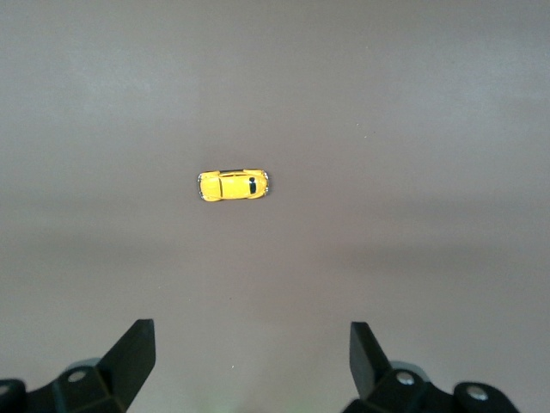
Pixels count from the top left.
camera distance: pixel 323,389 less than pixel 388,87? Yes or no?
No.
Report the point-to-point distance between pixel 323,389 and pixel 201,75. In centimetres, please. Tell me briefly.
Straight-line distance, pixel 323,389 to pixel 201,75: 59.5cm.
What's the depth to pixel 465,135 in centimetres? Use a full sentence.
Relative to the camera, pixel 465,135 sits at a depth of 51.6cm.
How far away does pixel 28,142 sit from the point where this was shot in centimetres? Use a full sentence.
The depth of pixel 28,142 is 53.5cm.
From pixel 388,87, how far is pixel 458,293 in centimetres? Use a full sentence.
The 3D distance between pixel 388,87 and pixel 458,293 comes to 37.0cm.
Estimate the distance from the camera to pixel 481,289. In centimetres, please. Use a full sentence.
From the viewpoint of this photo, pixel 481,289 is 57.0cm away.
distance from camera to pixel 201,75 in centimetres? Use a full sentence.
Pixel 201,75 lies at roughly 50.7cm from the camera.
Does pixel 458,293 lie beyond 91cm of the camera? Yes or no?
No.
